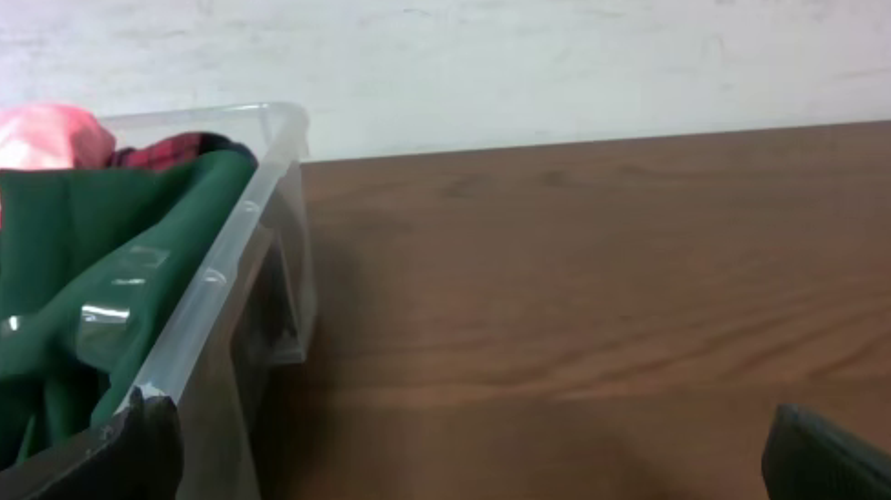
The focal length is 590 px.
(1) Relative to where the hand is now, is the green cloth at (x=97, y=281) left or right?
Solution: Left.
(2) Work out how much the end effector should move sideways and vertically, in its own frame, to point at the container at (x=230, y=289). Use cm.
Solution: You'd move 8.8 centimeters left and 3.7 centimeters down.
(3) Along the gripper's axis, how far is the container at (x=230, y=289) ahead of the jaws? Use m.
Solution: Roughly 0.114 meters.
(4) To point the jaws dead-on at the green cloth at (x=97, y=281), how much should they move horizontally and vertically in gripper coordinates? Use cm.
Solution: Move 12.2 centimeters left and 2.3 centimeters down.
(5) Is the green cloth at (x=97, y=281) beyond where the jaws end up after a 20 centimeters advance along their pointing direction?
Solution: no
